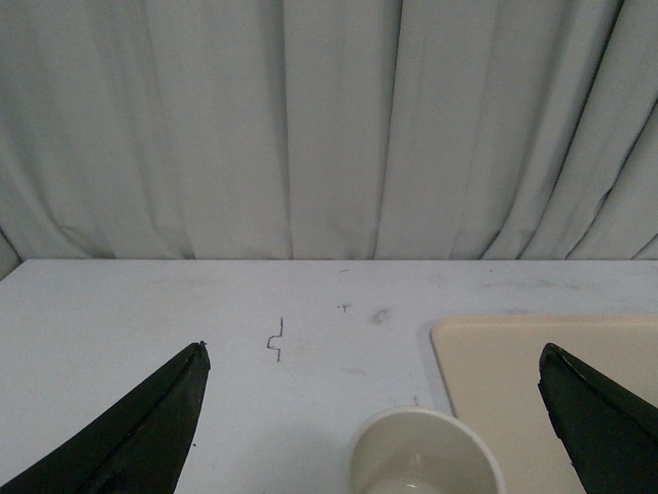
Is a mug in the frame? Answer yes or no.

yes

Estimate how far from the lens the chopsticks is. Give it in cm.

no chopsticks in this image

